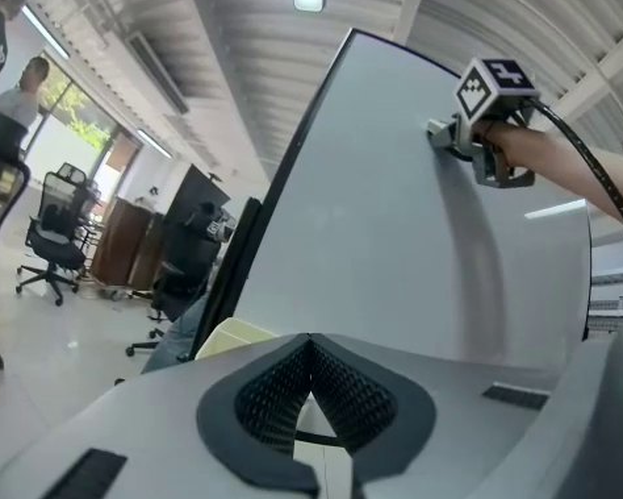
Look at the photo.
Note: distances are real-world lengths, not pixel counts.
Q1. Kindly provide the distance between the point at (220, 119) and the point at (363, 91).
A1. About 329.2 cm apart.

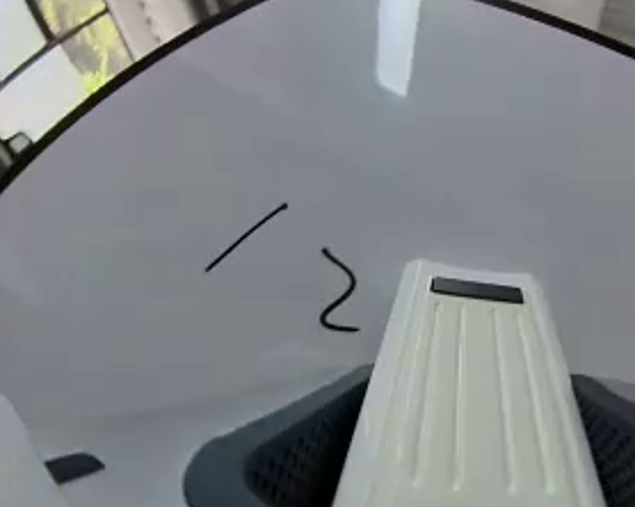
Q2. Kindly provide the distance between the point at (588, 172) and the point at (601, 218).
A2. About 2.3 cm apart.

